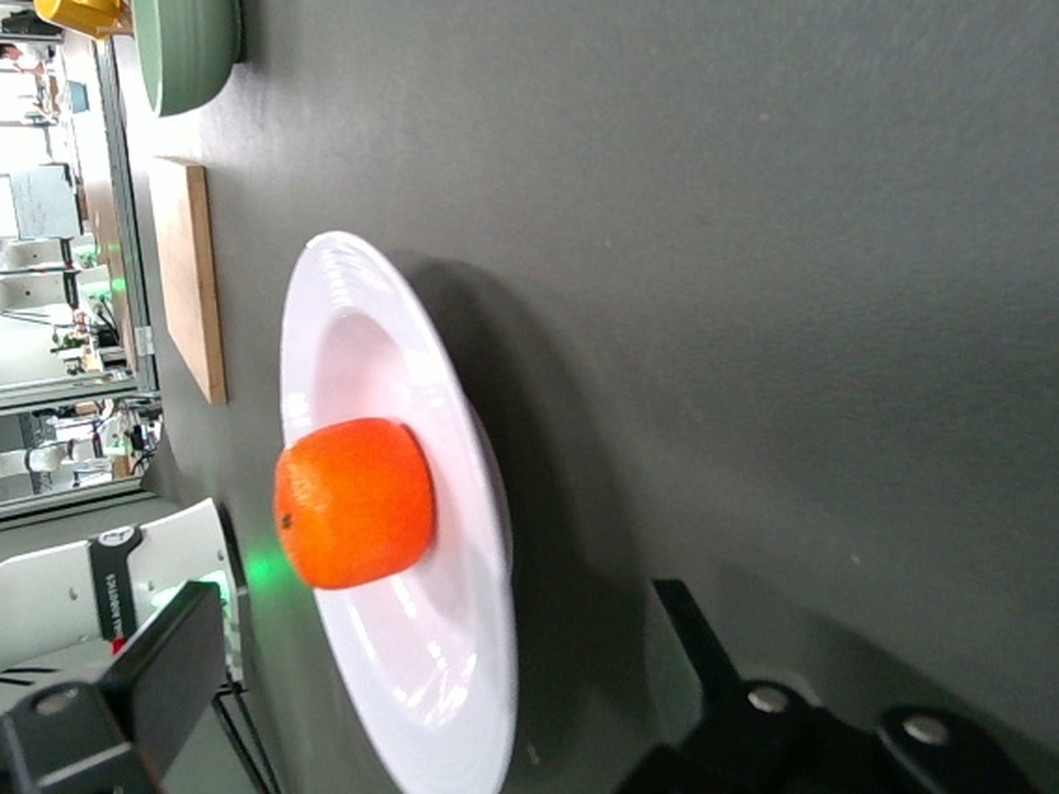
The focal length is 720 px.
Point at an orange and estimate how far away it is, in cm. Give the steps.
Location: (355, 500)
Edge pixels: (336, 423), (372, 581)
Size in pixels = √((372 - 336)² + (581 - 423)²) = 162 px
Actual size ≈ 6.4 cm
Depth = focal length · actual size / size in pixels = 720 · 6.4 / 162 = 28.4 cm
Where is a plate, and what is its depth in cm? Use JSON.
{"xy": [366, 345], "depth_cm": 30.3}
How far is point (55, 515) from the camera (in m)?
1.288
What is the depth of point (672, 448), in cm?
17.7
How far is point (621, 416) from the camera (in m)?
0.191
